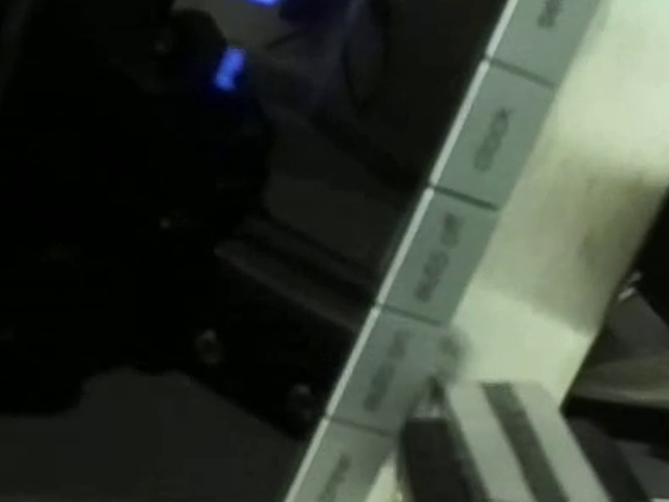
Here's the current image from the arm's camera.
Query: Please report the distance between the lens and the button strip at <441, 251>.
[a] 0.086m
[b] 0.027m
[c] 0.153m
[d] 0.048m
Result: c
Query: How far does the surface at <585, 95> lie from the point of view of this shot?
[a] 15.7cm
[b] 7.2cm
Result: a
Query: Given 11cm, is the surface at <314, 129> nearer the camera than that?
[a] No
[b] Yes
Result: a
